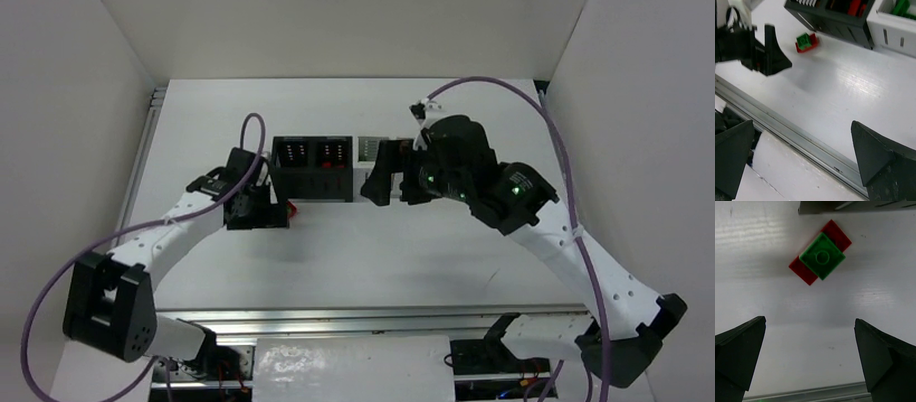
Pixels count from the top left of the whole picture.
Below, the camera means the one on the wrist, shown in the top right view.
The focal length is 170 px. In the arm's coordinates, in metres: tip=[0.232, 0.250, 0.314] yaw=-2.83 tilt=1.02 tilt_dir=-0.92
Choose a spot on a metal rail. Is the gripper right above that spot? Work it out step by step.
Metal rail: pixel (796, 135)
Where the gripper would land: (866, 118)
Offset right in the image ≈ -0.201 m
Offset up in the image ≈ -0.054 m
Image right, in the arm's axes = (cos(yaw), sin(yaw)) = (cos(-2.83), sin(-2.83)) = (-0.952, -0.307)
Image up, in the arm's axes = (-sin(yaw), cos(yaw)) = (0.307, -0.952)
Move = offset right · image right + offset up · image up = -0.201 · (-0.952, -0.307) + (-0.054) · (0.307, -0.952) = (0.175, 0.113) m
New position = tip + move = (0.232, 0.250) + (0.175, 0.113) = (0.407, 0.363) m
Length of the move = √(0.175² + 0.113²) = 0.208 m
Lined up (within 0.02 m)? 0.208 ≥ 0.02, so no
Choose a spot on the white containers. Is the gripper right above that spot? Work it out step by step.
White containers: pixel (909, 36)
Where the gripper would land: (866, 118)
Offset right in the image ≈ 0.090 m
Offset up in the image ≈ 0.136 m
Image right, in the arm's axes = (cos(yaw), sin(yaw)) = (cos(-2.83), sin(-2.83)) = (-0.952, -0.307)
Image up, in the arm's axes = (-sin(yaw), cos(yaw)) = (0.307, -0.952)
Move = offset right · image right + offset up · image up = 0.090 · (-0.952, -0.307) + 0.136 · (0.307, -0.952) = (-0.044, -0.157) m
New position = tip + move = (0.232, 0.250) + (-0.044, -0.157) = (0.188, 0.093) m
Length of the move = √((-0.044)² + (-0.157)²) = 0.163 m
Lined up (within 0.02 m)? 0.163 ≥ 0.02, so no
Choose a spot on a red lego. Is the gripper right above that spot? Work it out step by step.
Red lego: pixel (854, 7)
Where the gripper would land: (866, 118)
Offset right in the image ≈ -0.009 m
Offset up in the image ≈ 0.243 m
Image right, in the arm's axes = (cos(yaw), sin(yaw)) = (cos(-2.83), sin(-2.83)) = (-0.952, -0.307)
Image up, in the arm's axes = (-sin(yaw), cos(yaw)) = (0.307, -0.952)
Move = offset right · image right + offset up · image up = -0.009 · (-0.952, -0.307) + 0.243 · (0.307, -0.952) = (0.083, -0.229) m
New position = tip + move = (0.232, 0.250) + (0.083, -0.229) = (0.315, 0.021) m
Length of the move = √(0.083² + (-0.229)²) = 0.244 m
Lined up (within 0.02 m)? 0.244 ≥ 0.02, so no
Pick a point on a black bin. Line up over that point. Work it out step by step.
Black bin: pixel (839, 23)
Where the gripper would land: (866, 118)
Offset right in the image ≈ -0.024 m
Offset up in the image ≈ 0.181 m
Image right, in the arm's axes = (cos(yaw), sin(yaw)) = (cos(-2.83), sin(-2.83)) = (-0.952, -0.307)
Image up, in the arm's axes = (-sin(yaw), cos(yaw)) = (0.307, -0.952)
Move = offset right · image right + offset up · image up = -0.024 · (-0.952, -0.307) + 0.181 · (0.307, -0.952) = (0.078, -0.165) m
New position = tip + move = (0.232, 0.250) + (0.078, -0.165) = (0.310, 0.085) m
Length of the move = √(0.078² + (-0.165)²) = 0.183 m
Lined up already (within 0.02 m)? 0.183 ≥ 0.02, so no
